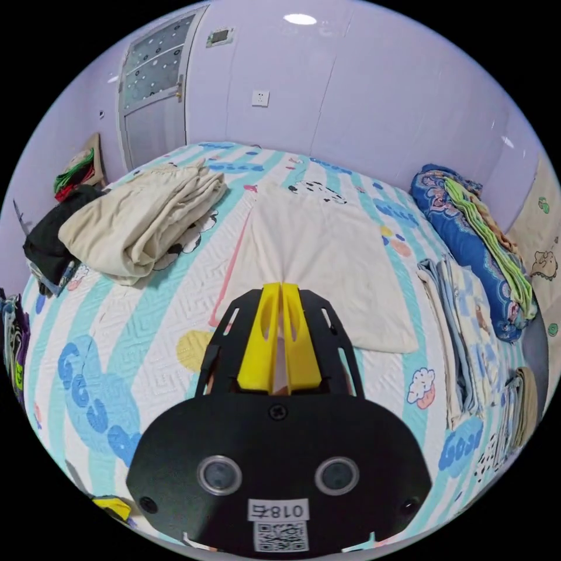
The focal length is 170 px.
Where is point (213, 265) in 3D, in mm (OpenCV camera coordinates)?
(-111, -36, 266)

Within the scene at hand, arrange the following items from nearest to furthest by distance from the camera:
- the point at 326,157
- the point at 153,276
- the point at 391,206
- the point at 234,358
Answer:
the point at 234,358, the point at 153,276, the point at 391,206, the point at 326,157

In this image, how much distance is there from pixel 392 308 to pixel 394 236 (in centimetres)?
30.2

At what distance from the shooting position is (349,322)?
0.720ft

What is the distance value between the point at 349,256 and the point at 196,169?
0.398m

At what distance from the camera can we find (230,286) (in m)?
0.243

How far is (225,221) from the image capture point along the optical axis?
331 mm

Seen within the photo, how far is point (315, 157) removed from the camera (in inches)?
32.16

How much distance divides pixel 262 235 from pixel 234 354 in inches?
10.41

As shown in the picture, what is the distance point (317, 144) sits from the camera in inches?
29.59

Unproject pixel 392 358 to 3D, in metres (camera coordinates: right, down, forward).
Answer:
(0.181, 0.114, 0.214)

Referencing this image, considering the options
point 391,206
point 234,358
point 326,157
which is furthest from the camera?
point 326,157

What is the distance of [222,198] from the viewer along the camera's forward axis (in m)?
0.386

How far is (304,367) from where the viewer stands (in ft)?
0.215

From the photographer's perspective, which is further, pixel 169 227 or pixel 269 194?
pixel 269 194

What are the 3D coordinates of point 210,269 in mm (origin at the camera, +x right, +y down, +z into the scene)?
(-114, -29, 261)

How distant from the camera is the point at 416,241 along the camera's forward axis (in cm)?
44.5

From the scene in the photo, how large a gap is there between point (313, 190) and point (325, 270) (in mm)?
390

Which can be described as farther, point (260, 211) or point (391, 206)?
point (391, 206)

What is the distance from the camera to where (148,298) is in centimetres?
21.8

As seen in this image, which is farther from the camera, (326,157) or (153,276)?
(326,157)

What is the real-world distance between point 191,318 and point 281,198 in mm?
348

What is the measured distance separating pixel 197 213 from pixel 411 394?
50.7 centimetres
